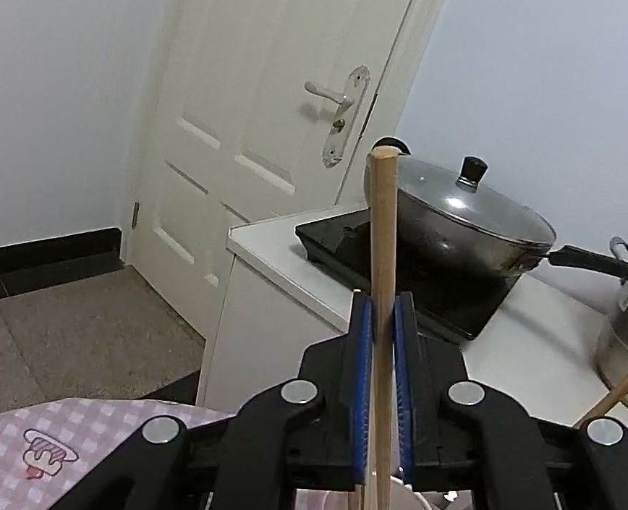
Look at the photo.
> Estimate depth: the point at (x=66, y=485).
Approx. 0.294 m.
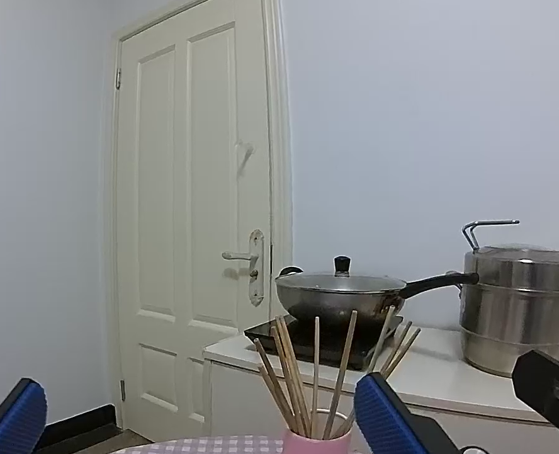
> Estimate depth: the point at (x=176, y=67).
Approx. 1.505 m.
